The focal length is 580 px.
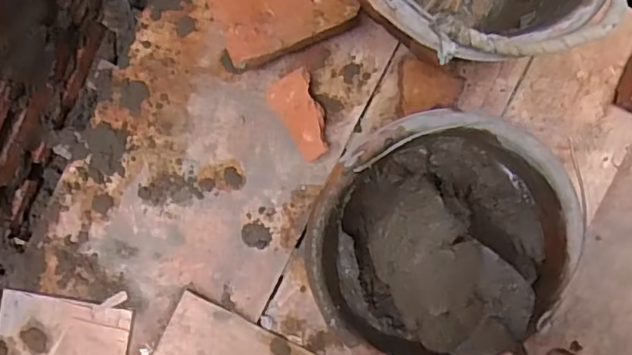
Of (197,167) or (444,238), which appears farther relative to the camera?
(197,167)

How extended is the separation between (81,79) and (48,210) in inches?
6.72

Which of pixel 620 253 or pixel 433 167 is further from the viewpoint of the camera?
pixel 620 253

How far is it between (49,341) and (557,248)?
59.7 cm

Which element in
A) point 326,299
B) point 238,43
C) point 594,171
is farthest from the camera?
point 594,171

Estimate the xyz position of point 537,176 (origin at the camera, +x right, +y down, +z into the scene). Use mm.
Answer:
(210, -1, 552)

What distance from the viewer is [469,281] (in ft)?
1.549

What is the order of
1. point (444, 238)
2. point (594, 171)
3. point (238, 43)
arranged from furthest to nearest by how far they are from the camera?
point (594, 171) > point (238, 43) > point (444, 238)

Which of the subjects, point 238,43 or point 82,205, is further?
point 82,205

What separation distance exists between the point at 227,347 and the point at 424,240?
36.3 centimetres

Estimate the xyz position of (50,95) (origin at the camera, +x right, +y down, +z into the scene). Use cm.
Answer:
(-31.8, -9.8, 69.4)

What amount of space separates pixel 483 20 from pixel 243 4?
26.5 cm

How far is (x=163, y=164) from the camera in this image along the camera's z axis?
71.8cm

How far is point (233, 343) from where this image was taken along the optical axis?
0.717 m

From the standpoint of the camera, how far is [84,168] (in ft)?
2.369

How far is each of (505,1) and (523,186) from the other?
0.213 meters

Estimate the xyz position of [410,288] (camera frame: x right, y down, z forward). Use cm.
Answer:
(7.5, 8.8, 46.2)

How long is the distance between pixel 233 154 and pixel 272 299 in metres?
0.186

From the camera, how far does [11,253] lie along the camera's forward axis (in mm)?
728

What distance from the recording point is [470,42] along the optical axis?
468mm

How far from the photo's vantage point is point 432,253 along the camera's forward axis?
45.4cm

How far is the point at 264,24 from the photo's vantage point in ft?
2.019

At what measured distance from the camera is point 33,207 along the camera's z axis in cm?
77.7
